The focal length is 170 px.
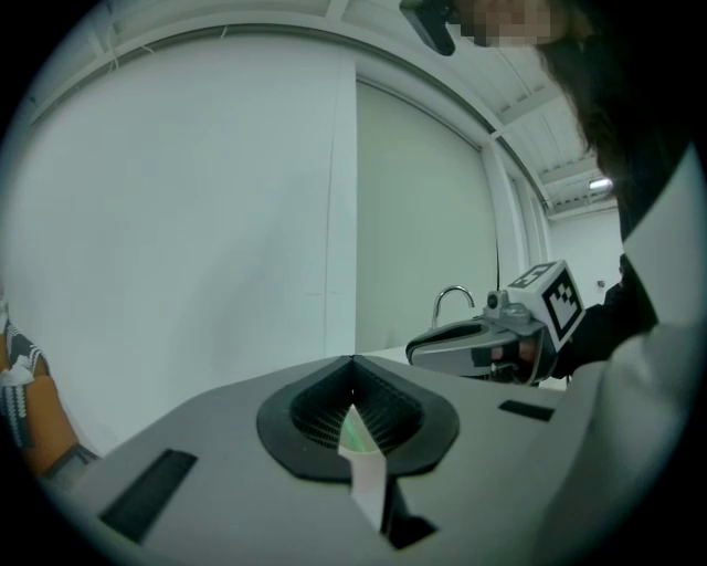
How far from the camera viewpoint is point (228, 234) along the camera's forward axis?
0.39 metres

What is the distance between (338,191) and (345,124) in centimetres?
34.6

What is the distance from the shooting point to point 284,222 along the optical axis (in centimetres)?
45.1

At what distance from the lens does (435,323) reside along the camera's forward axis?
0.54 metres

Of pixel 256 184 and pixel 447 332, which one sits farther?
pixel 256 184

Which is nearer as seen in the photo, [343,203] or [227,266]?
[227,266]

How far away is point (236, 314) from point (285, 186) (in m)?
0.40

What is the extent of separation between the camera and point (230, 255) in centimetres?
39.5

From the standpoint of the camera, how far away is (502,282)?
123.9cm

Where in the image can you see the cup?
(351, 433)

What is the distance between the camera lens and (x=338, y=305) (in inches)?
19.51

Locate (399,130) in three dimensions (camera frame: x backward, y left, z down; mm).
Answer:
(-864, -322, -967)

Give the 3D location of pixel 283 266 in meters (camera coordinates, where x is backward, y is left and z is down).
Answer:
(-0.445, 0.188, -0.029)

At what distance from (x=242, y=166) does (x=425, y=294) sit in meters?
0.97

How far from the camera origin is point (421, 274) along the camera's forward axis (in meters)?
0.84

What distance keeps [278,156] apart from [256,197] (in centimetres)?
16.7

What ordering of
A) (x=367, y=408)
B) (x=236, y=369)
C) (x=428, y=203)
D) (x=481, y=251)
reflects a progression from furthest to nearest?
(x=481, y=251), (x=428, y=203), (x=236, y=369), (x=367, y=408)

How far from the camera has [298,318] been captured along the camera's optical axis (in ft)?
1.48
